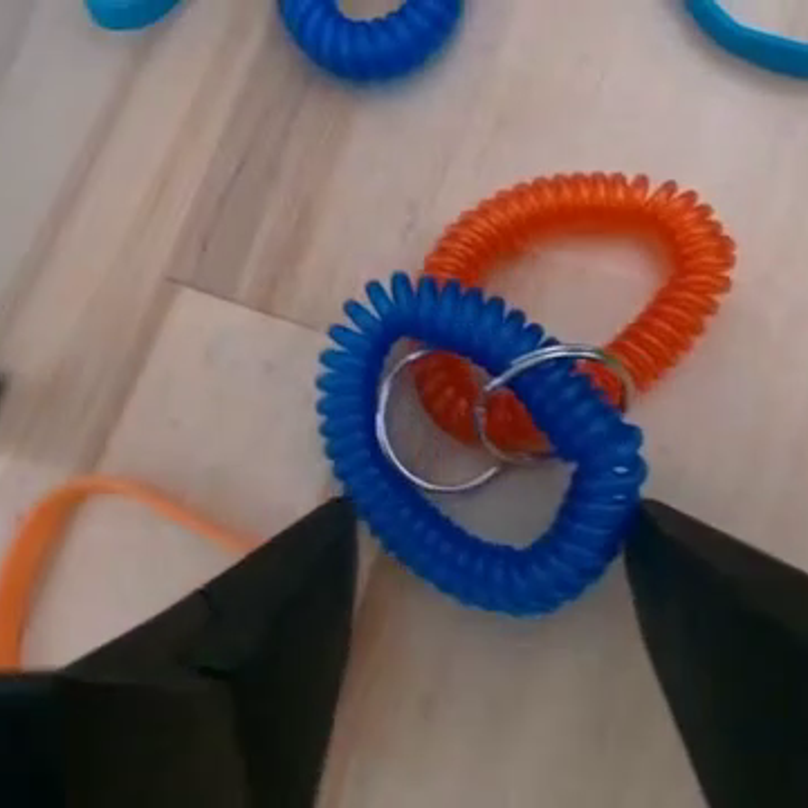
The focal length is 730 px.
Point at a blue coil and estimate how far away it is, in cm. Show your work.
Position in the image: (362, 48)
Opposite edges: (297, 40), (445, 40)
Size in the image = 445 − 297 = 148 px
True size ≈ 2.8 cm
Depth = focal length × true size / size in the image = 730 × 2.8 / 148 = 13.8 cm
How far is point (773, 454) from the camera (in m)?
0.116
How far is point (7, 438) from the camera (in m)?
0.139
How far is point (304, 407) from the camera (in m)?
0.130
